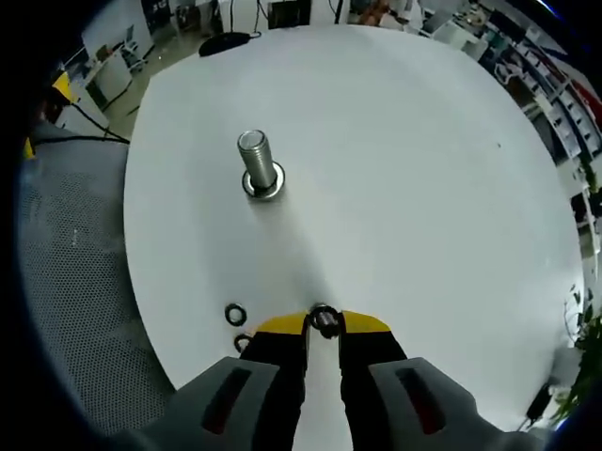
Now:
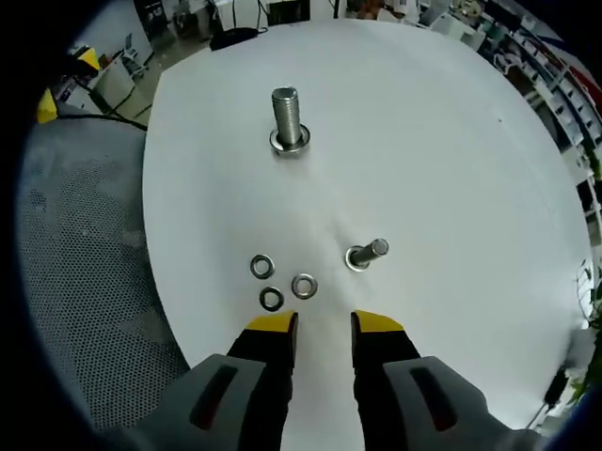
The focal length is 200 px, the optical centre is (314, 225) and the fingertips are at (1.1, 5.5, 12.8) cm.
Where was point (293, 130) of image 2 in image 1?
[265, 175]
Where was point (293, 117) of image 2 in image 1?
[264, 164]
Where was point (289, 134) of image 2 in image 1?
[261, 180]
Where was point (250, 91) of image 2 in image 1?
[233, 111]
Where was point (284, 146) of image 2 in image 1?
[257, 190]
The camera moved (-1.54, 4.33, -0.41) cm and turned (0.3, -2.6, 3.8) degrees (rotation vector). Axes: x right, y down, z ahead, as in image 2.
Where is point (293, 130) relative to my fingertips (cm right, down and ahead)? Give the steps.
In image 1: (265, 175)
Lens distortion: too large to triangulate
Depth by eye ≈ 14.9 cm
Right of the camera ≈ -1.7 cm
Down from the camera ≈ -7.8 cm
Offset = (right, down, depth) - fingertips = (-1.7, -7.8, 14.9) - (1.1, 5.5, 12.8) = (-2.8, -13.3, 2.1) cm
Would closing now pinch that exact spot? no
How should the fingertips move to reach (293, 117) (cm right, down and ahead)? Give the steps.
In image 1: (264, 164)
Lens distortion: too large to triangulate
Depth by eye ≈ 13.5 cm
Right of the camera ≈ -1.6 cm
Down from the camera ≈ -8.2 cm
Offset = (right, down, depth) - fingertips = (-1.6, -8.2, 13.5) - (1.1, 5.5, 12.8) = (-2.7, -13.7, 0.7) cm
Would closing now pinch that exact spot? no
